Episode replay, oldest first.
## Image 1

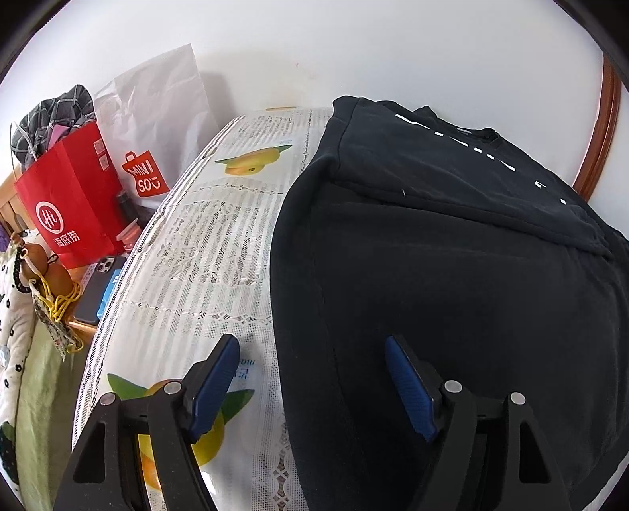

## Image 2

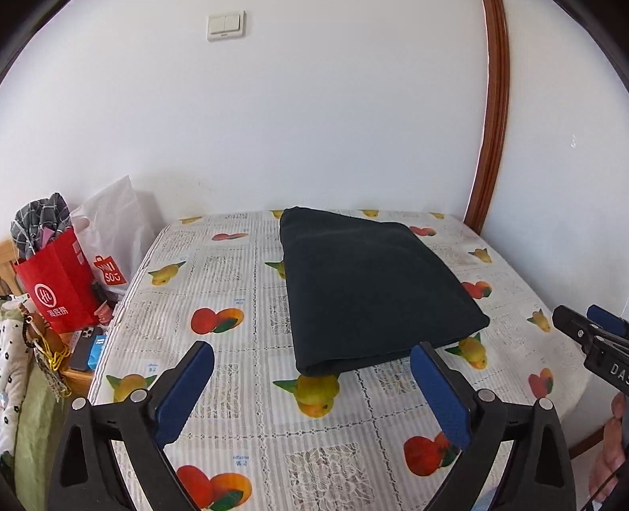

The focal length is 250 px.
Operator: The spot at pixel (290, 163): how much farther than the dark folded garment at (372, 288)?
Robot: 29.4 centimeters, approximately.
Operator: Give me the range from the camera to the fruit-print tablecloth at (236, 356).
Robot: Estimated at 30.9 centimeters.
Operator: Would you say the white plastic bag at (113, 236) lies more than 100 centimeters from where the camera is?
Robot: No
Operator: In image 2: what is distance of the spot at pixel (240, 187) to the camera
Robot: Its depth is about 64.9 centimeters.
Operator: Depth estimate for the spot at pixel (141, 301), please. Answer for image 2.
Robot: 37.3 centimeters or so.
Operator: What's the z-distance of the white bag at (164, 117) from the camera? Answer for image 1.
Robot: About 32.6 centimeters from the camera.
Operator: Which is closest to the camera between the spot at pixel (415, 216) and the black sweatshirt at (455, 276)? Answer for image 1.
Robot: Going with the black sweatshirt at (455, 276).
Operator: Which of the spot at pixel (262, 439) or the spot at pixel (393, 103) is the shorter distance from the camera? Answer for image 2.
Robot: The spot at pixel (262, 439).
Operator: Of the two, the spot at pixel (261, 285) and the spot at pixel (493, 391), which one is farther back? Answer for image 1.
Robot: The spot at pixel (261, 285) sits farther back.
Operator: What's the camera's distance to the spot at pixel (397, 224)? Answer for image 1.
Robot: Estimated at 16.9 centimeters.
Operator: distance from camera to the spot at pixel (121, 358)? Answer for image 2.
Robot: That's 26.7 centimeters.
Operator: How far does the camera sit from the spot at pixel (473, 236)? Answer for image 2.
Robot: 66.5 centimeters.
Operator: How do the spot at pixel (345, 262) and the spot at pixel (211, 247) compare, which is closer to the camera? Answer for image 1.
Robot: Closer: the spot at pixel (345, 262)
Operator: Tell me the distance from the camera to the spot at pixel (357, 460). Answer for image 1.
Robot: Roughly 7.3 centimeters from the viewpoint.
